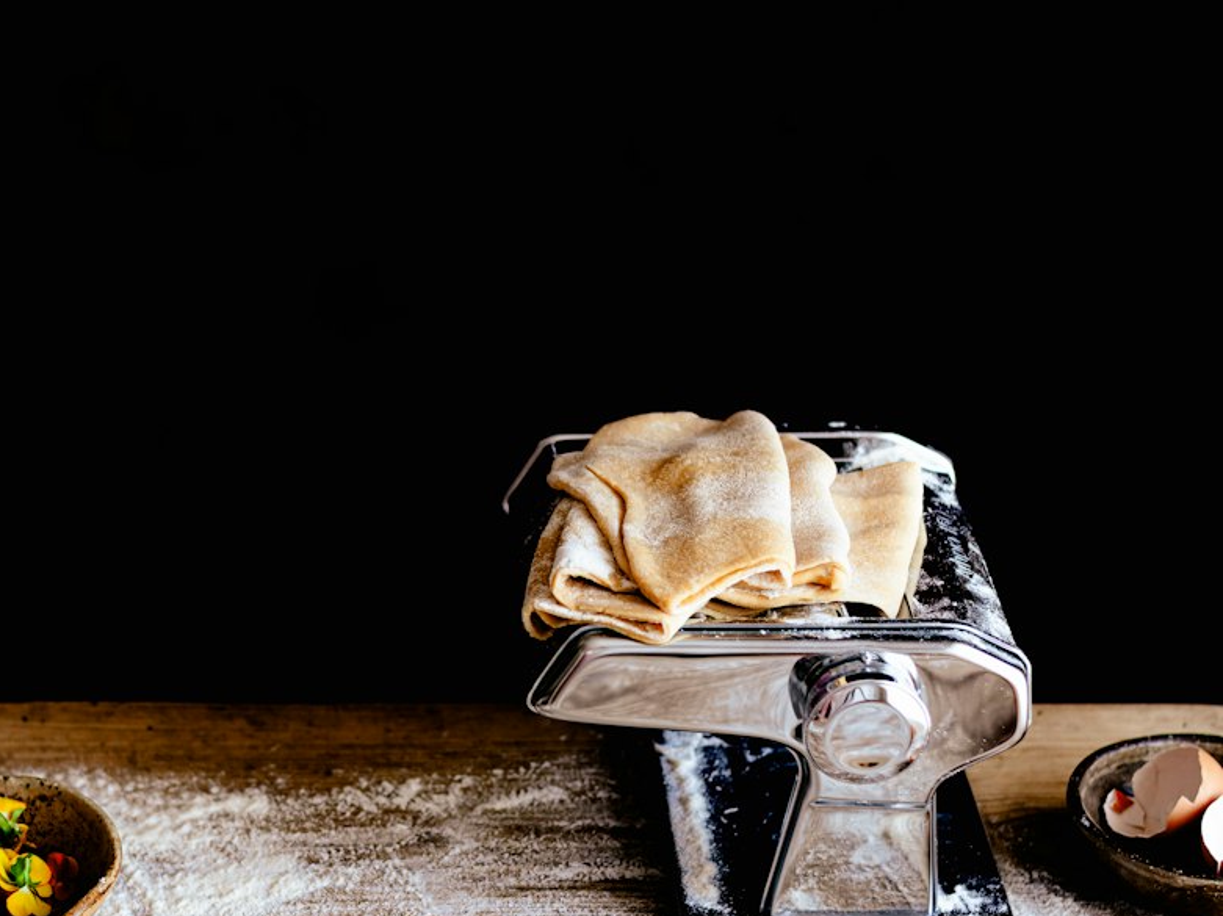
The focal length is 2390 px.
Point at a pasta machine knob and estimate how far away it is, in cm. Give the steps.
Location: (860, 713)
Endpoints: (794, 675), (923, 747)
Size in pixels = sqrt((923 - 794)^2 + (747 - 675)^2) = 148 px
Real size ≈ 5.5 cm
Distance = focal length * real size / size in pixels = 2390 * 5.5 / 148 = 88.8 cm
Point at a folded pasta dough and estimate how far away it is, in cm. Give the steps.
Location: (688, 503)
Endpoints: (566, 453), (793, 547)
Size in pixels = sqrt((793 - 566)^2 + (547 - 453)^2) = 246 px
Real size ≈ 9.5 cm
Distance = focal length * real size / size in pixels = 2390 * 9.5 / 246 = 92.3 cm
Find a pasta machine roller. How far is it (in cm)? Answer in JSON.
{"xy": [815, 741], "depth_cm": 89.7}
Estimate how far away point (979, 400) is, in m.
1.071
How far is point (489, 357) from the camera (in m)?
1.065
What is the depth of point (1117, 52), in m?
1.007
